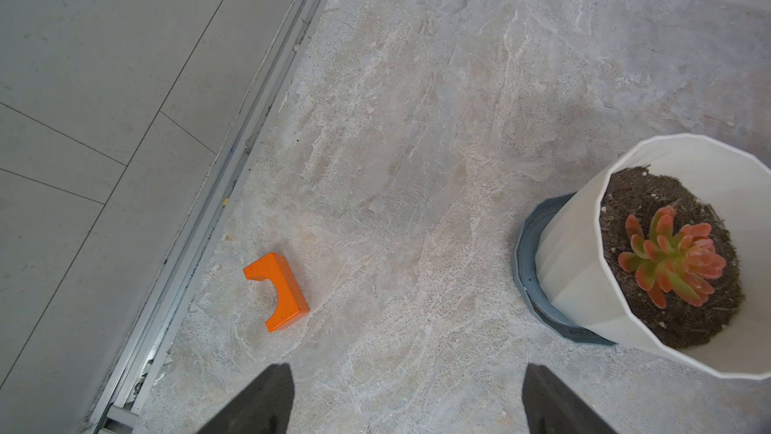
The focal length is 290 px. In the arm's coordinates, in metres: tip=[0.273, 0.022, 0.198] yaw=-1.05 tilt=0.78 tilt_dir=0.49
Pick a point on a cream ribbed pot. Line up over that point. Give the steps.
Cream ribbed pot: pixel (578, 261)
Spot straight below the gripper: (404, 332)
Offset right in the image ≈ 0.115 m
Offset up in the image ≈ 0.046 m
Image right, in the arm's axes = (cos(yaw), sin(yaw)) = (cos(-1.05), sin(-1.05)) = (0.498, -0.867)
Image up, in the arm's axes = (-sin(yaw), cos(yaw)) = (0.867, 0.498)
Move = offset right · image right + offset up · image up = 0.115 · (0.498, -0.867) + 0.046 · (0.867, 0.498) = (0.097, -0.077) m
New position = tip + move = (0.273, 0.022) + (0.097, -0.077) = (0.370, -0.055) m
Length of the move = √(0.097² + (-0.077)²) = 0.124 m
Already lined up (within 0.02 m)? 0.124 ≥ 0.02, so no
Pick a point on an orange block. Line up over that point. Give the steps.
Orange block: pixel (288, 289)
Spot straight below the gripper: (404, 332)
Offset right in the image ≈ -0.102 m
Offset up in the image ≈ 0.035 m
Image right, in the arm's axes = (cos(yaw), sin(yaw)) = (cos(-1.05), sin(-1.05)) = (0.498, -0.867)
Image up, in the arm's axes = (-sin(yaw), cos(yaw)) = (0.867, 0.498)
Move = offset right · image right + offset up · image up = -0.102 · (0.498, -0.867) + 0.035 · (0.867, 0.498) = (-0.020, 0.106) m
New position = tip + move = (0.273, 0.022) + (-0.020, 0.106) = (0.253, 0.128) m
Length of the move = √((-0.020)² + 0.106²) = 0.108 m
Already lined up (within 0.02 m)? 0.108 ≥ 0.02, so no
